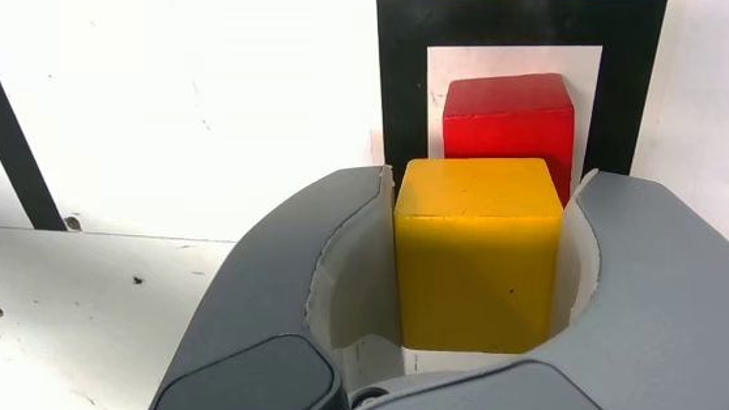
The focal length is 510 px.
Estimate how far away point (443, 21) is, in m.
0.181
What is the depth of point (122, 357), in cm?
30.9
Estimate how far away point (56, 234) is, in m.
0.264
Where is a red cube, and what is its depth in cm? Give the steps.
Location: (510, 118)
Edges: (442, 137), (574, 137)
Size in the image = 574 - 442 = 132 px
Actual size ≈ 4.0 cm
Distance from the camera = focal length × actual size / size in the image = 510 × 4.0 / 132 = 15.5 cm
